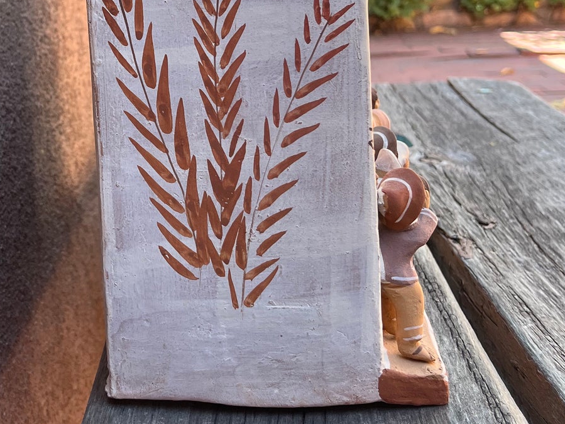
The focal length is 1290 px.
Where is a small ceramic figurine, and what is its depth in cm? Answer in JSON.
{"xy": [399, 256], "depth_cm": 57.1}
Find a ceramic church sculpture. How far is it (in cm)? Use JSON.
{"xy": [230, 70], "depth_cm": 53.3}
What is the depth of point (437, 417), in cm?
54.6
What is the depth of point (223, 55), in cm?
53.3
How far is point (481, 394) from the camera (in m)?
0.559
